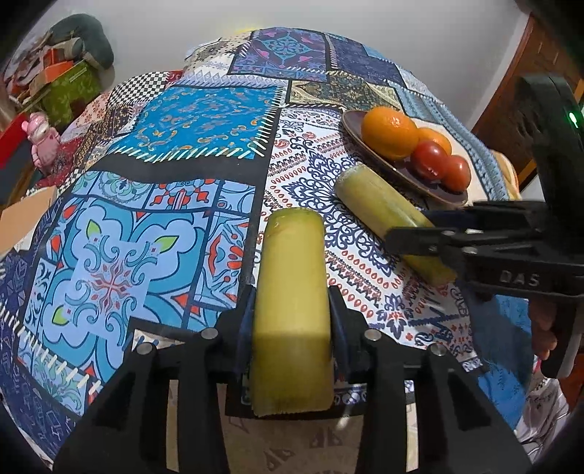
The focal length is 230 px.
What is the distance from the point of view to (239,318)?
8.7 centimetres

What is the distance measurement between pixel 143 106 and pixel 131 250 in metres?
0.690

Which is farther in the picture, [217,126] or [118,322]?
[217,126]

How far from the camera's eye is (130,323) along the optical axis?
101 mm

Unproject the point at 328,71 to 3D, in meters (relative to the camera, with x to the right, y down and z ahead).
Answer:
(0.077, -0.352, 0.382)

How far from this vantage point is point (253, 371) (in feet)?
0.261

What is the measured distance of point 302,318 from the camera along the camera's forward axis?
0.293 ft

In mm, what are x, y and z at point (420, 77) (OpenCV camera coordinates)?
(979, -1214, 1192)

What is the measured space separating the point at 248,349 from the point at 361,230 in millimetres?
118

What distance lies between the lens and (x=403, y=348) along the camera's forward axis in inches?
2.77

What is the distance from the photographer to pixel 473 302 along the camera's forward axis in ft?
0.459

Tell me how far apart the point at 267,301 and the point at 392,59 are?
1737 mm

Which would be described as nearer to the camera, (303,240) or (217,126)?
(303,240)

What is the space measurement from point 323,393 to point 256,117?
26.2 cm

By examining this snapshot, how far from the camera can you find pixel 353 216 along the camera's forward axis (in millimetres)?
172

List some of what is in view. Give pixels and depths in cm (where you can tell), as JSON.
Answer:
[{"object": "wooden door", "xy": [500, 115]}, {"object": "patchwork tablecloth", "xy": [164, 182], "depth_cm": 16.4}]

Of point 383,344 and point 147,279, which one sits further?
point 147,279

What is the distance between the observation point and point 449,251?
0.096 m
